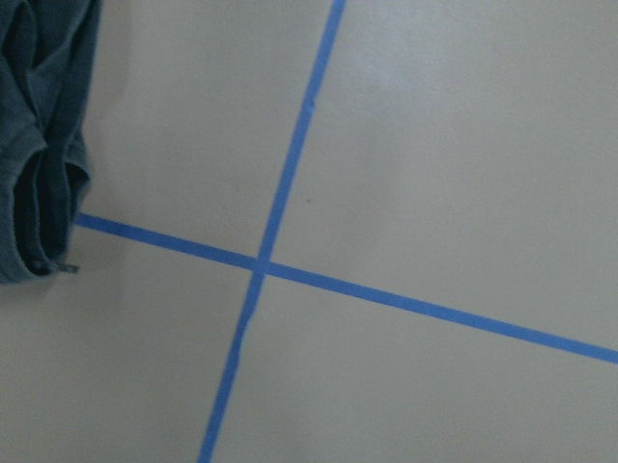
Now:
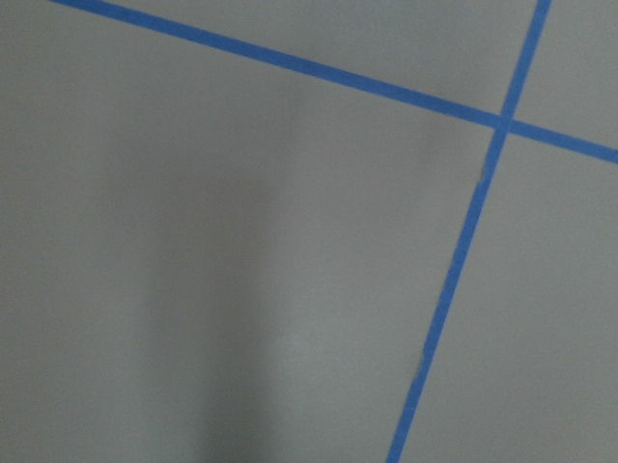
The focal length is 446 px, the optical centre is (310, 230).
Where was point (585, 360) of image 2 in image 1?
out of view
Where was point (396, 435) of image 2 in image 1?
out of view
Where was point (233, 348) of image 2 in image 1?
out of view
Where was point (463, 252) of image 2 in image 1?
out of view
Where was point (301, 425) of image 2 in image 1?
out of view
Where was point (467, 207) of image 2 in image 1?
out of view
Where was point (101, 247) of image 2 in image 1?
out of view
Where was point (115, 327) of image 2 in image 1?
out of view
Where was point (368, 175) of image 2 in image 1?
out of view
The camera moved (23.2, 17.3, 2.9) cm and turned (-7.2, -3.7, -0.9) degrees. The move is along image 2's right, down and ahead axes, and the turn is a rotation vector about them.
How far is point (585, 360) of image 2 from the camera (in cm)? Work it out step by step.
In image 1: out of view, so can't triangulate
Depth ≈ 34.5 cm
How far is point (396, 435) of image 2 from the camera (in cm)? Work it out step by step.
In image 1: out of view, so can't triangulate
Depth ≈ 35.0 cm
